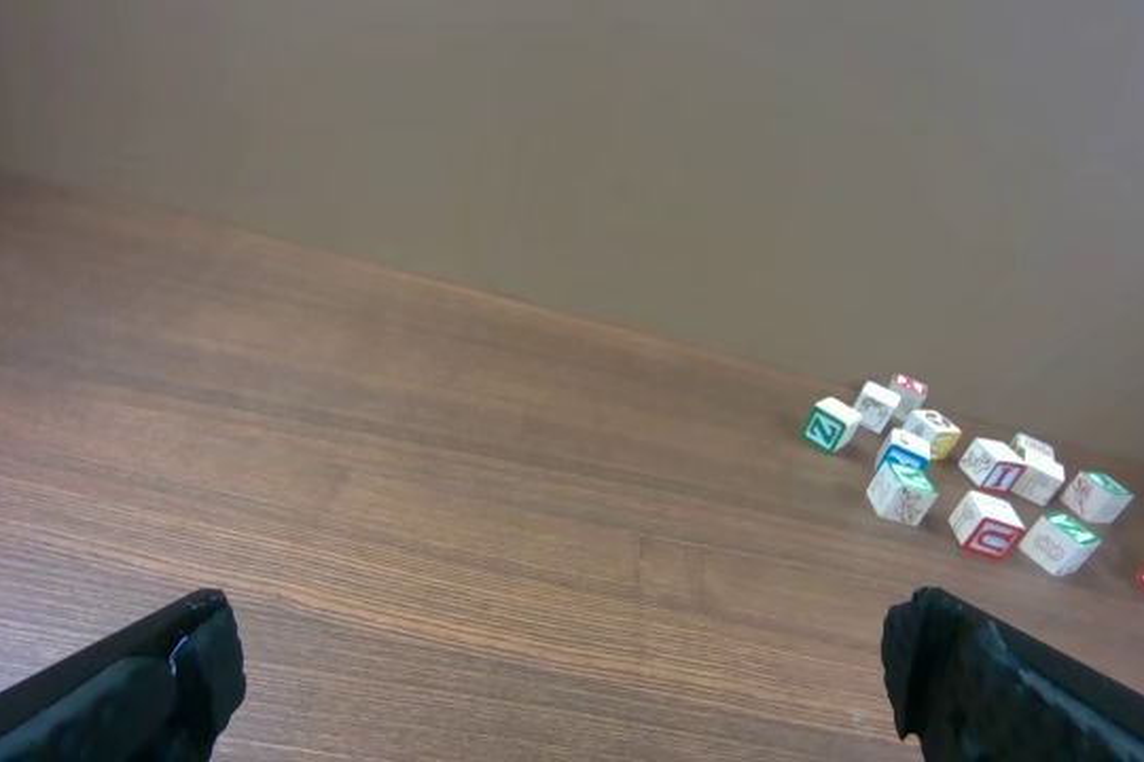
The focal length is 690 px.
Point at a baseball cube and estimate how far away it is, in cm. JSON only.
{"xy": [984, 519], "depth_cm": 45.6}
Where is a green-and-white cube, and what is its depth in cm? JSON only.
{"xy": [1060, 542], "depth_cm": 46.3}
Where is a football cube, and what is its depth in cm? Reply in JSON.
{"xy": [992, 466], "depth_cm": 54.2}
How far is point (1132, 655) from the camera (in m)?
0.413
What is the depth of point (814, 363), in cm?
64.9
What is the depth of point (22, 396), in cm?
35.5
